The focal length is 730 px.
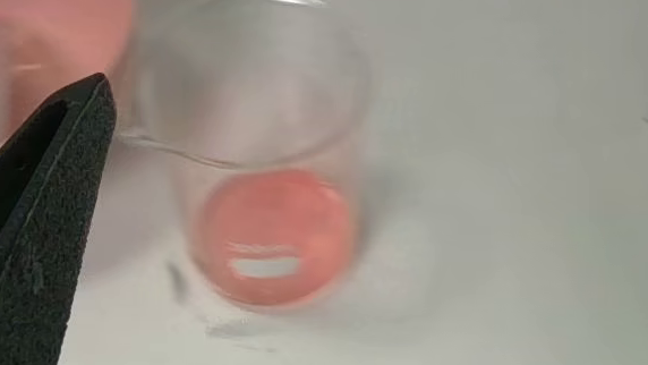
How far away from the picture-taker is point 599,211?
0.337 meters

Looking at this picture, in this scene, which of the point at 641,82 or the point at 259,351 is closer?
the point at 259,351

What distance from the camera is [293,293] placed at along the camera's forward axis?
1.027 ft

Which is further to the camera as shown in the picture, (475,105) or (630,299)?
(475,105)

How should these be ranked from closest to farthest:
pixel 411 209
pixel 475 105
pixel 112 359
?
pixel 112 359 → pixel 411 209 → pixel 475 105

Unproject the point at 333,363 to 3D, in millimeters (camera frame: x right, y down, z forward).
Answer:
(4, 72, 300)

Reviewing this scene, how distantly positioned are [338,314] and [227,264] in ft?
0.170

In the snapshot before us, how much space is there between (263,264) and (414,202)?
0.083m

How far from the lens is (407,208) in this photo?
340 mm

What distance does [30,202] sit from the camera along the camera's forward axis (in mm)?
89

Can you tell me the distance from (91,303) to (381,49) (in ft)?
0.646

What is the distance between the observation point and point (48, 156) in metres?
0.097

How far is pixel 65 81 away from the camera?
0.365 metres

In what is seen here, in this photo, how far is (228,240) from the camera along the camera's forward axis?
28.4 cm

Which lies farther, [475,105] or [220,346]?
[475,105]

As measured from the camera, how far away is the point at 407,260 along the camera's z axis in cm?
32.6

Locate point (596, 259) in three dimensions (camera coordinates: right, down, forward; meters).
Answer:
(0.121, 0.033, 0.323)

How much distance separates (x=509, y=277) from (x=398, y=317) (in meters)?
0.052

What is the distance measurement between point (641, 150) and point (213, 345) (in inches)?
8.78

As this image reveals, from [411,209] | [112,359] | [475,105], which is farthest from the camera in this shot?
[475,105]

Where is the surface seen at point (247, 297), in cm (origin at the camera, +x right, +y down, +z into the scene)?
(-3.2, 4.8, 31.3)

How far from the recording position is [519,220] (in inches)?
13.21

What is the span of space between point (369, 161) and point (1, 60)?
18.9cm
